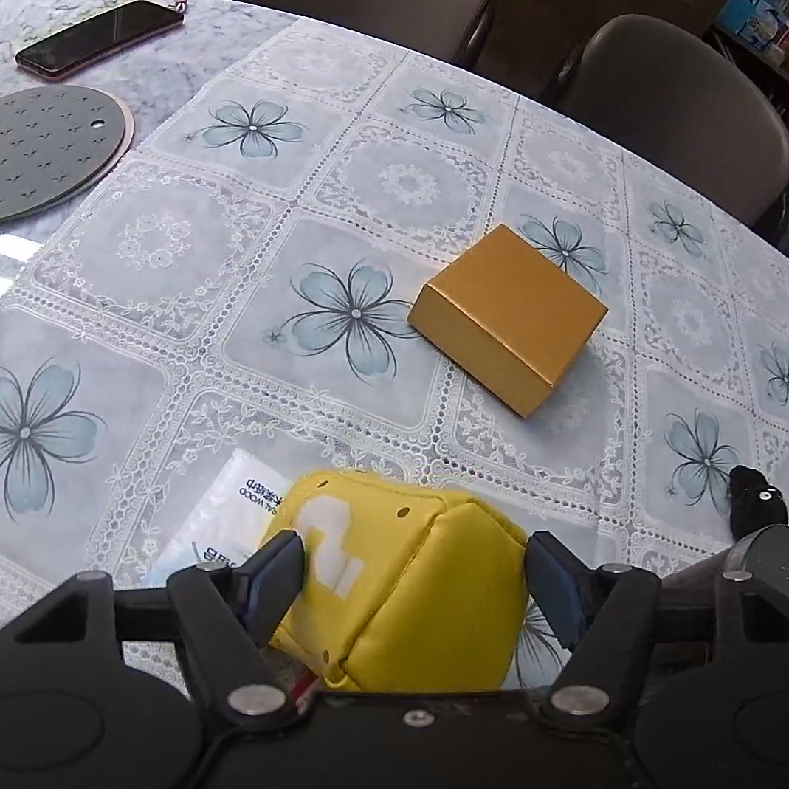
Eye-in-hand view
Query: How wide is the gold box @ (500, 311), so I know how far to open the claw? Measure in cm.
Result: 8.4 cm.
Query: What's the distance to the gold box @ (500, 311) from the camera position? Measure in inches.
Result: 11.3 in.
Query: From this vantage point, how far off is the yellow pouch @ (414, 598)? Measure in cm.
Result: 12.9 cm.
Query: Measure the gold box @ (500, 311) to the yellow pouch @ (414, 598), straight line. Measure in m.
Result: 0.191 m.
